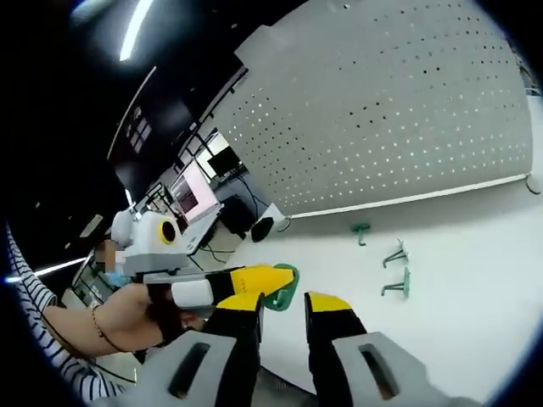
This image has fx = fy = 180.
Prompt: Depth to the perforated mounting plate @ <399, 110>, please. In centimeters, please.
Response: Approximately 20.7 cm.

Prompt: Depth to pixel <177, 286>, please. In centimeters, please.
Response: Approximately 10.8 cm.

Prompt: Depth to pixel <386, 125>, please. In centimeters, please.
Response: Approximately 23.7 cm.

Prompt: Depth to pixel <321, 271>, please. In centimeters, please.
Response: Approximately 31.4 cm.

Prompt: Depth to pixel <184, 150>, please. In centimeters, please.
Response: Approximately 498.3 cm.

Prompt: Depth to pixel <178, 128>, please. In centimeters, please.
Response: Approximately 51.3 cm.

